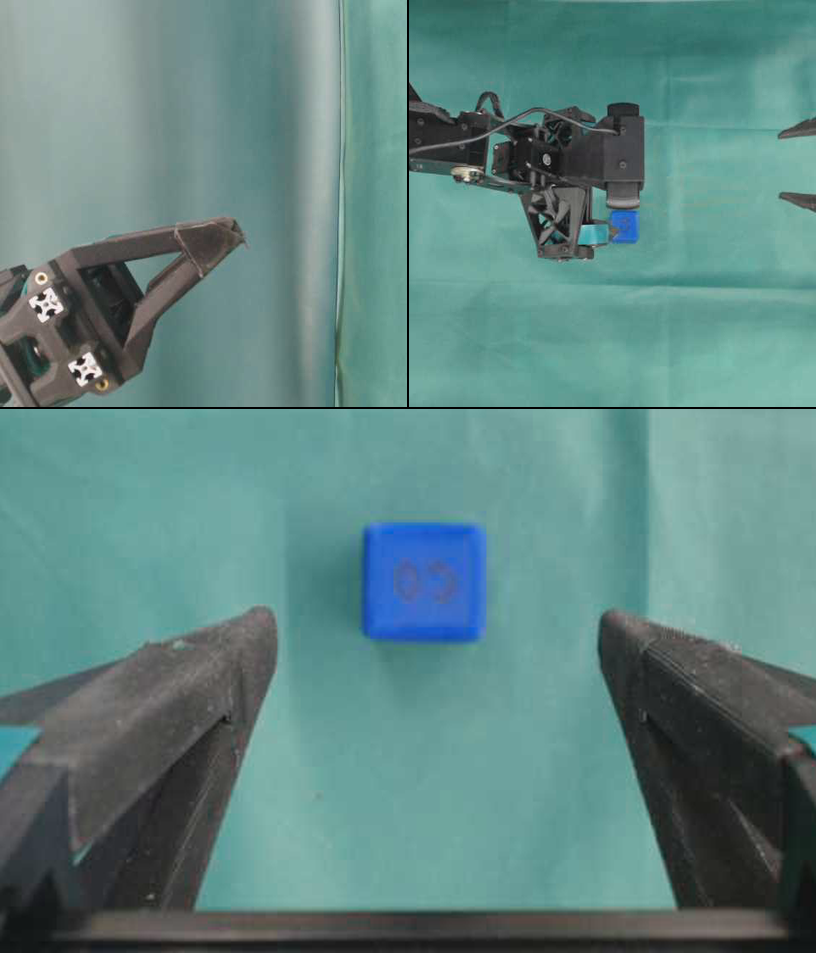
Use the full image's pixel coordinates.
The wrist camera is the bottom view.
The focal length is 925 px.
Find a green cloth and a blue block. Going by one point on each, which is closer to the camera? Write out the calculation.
Green cloth: pixel (195, 430), depth: about 34.2 cm
Blue block: pixel (422, 582), depth: about 30.1 cm
Comparison: 30.1 < 34.2
Answer: blue block
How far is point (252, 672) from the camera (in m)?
0.152
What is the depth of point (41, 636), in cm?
34.0
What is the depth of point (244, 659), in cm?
14.6
